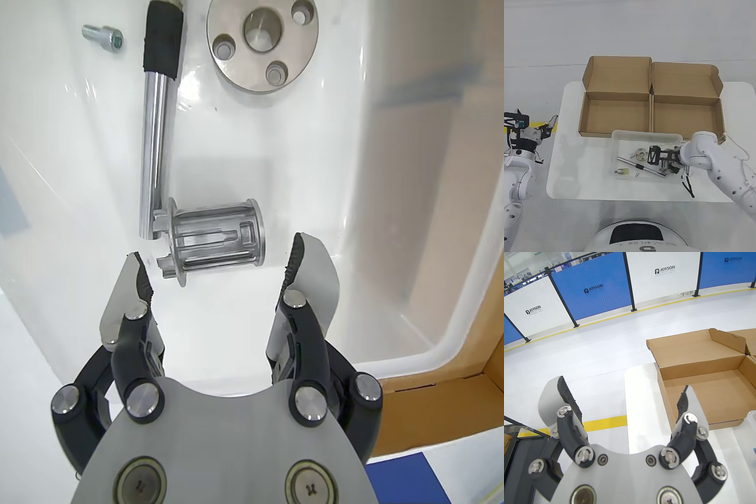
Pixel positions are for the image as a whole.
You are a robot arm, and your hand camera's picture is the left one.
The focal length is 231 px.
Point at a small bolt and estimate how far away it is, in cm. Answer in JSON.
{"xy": [102, 38], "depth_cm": 12.2}
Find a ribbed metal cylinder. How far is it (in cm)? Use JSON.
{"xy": [213, 239], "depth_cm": 13.8}
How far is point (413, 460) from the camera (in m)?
0.556
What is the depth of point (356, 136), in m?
0.154
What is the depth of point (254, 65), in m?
0.122
